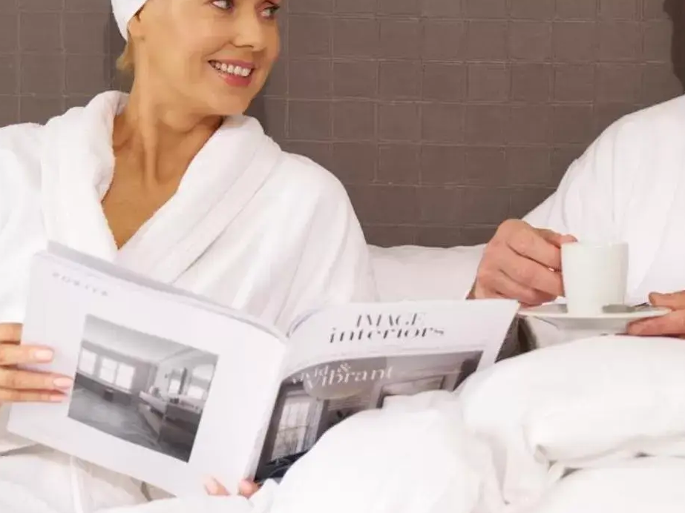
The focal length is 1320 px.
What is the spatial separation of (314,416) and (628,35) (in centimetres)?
107

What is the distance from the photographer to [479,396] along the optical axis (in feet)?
4.45

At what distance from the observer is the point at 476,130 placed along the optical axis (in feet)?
7.47

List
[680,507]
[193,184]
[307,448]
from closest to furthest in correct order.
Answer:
[680,507]
[307,448]
[193,184]

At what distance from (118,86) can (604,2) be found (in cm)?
85

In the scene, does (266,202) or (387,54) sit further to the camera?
(387,54)

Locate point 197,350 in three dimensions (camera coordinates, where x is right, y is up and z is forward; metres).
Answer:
(-0.15, -0.10, 1.43)

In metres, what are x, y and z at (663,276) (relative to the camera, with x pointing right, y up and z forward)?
(0.50, -0.03, 2.04)

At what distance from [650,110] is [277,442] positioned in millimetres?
972

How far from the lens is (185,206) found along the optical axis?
183cm

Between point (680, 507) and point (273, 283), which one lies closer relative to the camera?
point (680, 507)

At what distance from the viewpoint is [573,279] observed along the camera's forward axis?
1584mm

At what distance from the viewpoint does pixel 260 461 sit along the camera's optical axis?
1.48m

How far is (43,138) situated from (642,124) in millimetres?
928

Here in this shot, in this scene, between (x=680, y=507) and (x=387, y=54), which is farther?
(x=387, y=54)

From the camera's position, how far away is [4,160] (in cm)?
185

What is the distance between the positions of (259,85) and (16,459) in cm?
61

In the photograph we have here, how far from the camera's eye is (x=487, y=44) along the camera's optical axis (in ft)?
7.40

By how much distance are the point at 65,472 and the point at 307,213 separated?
18.8 inches

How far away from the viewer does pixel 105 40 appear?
2.29 m

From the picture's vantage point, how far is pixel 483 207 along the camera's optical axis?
7.54 feet

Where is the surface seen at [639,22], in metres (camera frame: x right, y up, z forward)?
(0.51, 0.40, 2.23)

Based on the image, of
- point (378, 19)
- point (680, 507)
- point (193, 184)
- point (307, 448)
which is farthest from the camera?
point (378, 19)
